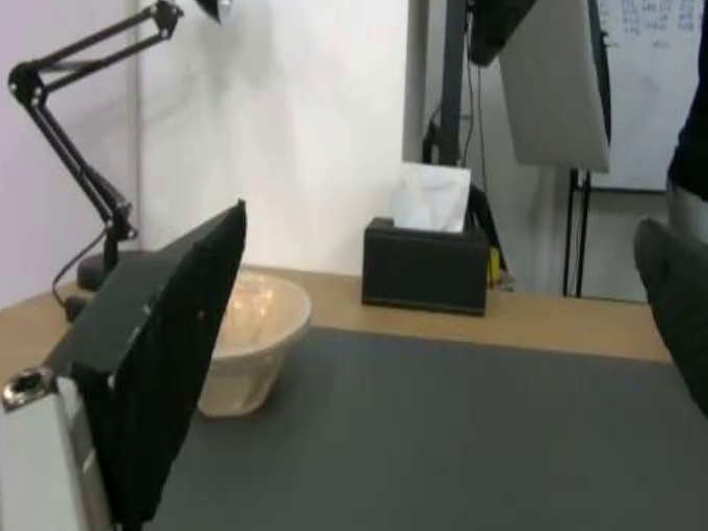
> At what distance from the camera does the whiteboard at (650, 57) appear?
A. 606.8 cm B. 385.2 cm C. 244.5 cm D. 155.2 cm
C
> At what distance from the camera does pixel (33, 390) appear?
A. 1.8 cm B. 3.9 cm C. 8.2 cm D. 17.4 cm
C
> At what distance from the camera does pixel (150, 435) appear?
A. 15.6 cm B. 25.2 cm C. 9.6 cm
C
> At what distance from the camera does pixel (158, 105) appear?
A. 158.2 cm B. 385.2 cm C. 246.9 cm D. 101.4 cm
D
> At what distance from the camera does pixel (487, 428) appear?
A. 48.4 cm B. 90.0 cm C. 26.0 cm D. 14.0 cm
A
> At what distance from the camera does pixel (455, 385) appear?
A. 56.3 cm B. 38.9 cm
A
